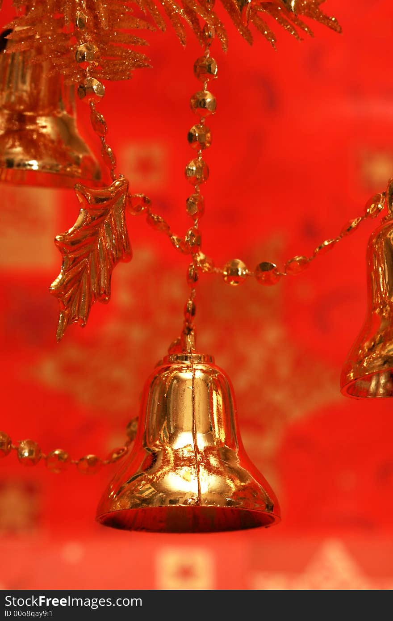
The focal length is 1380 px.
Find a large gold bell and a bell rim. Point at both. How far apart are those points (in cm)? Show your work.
Large gold bell: at (187, 459), depth ≈ 28.9 cm
Bell rim: at (184, 527), depth ≈ 31.2 cm
Offset across the image ≈ 1.8 cm
Depth offset = 31.2 - 28.9 = 2.3 cm
Total distance = √(offset across the image² + depth offset²) = √(1.8² + 2.3²) = 2.9 cm
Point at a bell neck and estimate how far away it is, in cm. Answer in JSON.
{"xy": [189, 358], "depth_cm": 29.9}
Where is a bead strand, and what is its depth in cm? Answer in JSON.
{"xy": [198, 175], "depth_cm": 30.4}
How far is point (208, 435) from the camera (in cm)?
29.6
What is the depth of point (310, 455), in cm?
40.8
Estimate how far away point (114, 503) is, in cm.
28.8
